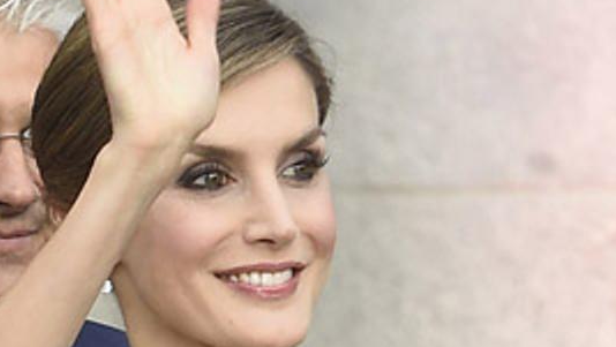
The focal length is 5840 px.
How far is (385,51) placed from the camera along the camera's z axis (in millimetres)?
10873

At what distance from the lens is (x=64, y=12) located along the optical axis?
790 centimetres

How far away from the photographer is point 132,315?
621cm

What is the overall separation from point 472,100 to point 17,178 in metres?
3.14

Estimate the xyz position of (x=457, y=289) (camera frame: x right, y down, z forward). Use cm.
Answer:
(28, 22, 1082)

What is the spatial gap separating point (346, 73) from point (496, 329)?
570 millimetres

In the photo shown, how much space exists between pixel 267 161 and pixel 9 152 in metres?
1.69

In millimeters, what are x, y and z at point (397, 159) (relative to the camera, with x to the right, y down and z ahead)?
(167, -26, 10925)

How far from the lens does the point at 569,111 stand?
34.7ft

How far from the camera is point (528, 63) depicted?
34.9 ft

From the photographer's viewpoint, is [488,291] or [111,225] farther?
[488,291]

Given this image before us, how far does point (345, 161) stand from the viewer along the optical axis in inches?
434

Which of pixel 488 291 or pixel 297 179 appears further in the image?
pixel 488 291

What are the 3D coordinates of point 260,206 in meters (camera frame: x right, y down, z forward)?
(-0.05, 0.03, 6.02)

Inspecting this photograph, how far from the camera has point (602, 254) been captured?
10.6m

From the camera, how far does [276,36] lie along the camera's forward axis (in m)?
6.21

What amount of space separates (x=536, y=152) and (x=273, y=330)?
4.64 meters

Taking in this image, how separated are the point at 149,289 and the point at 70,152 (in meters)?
0.17

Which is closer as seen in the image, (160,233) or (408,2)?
(160,233)

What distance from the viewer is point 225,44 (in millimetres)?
6126

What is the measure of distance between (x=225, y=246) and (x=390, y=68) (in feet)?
16.0
